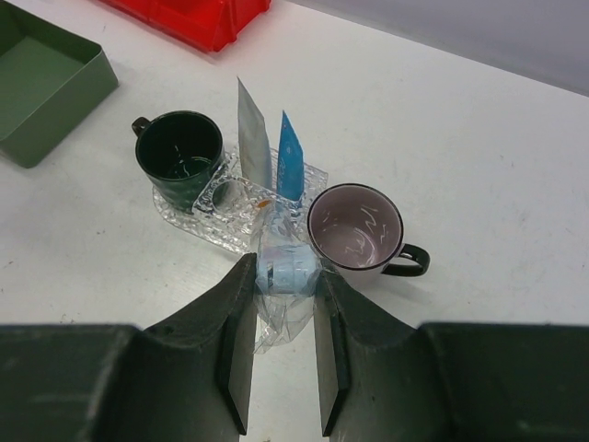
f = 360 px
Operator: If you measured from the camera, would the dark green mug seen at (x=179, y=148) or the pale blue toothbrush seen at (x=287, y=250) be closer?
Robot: It looks like the pale blue toothbrush is nearer.
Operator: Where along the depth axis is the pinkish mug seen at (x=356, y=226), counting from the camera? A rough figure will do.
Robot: Close to 0.41m.
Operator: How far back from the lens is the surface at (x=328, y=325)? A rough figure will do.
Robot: Looks like 0.09m.
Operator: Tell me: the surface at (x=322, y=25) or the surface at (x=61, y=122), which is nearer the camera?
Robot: The surface at (x=61, y=122) is closest.
